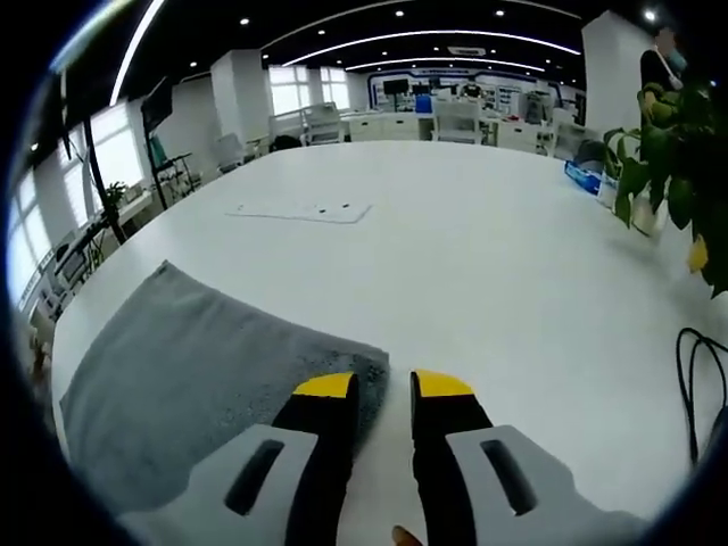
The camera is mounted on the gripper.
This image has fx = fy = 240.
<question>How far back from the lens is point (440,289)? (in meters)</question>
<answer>0.191</answer>
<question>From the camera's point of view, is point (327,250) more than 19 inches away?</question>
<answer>No</answer>
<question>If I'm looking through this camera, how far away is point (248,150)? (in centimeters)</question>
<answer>299.8</answer>
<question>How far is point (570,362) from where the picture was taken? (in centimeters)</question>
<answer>11.8</answer>
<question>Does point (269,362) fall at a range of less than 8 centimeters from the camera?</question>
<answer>No</answer>
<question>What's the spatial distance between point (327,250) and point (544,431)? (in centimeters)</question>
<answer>24.6</answer>
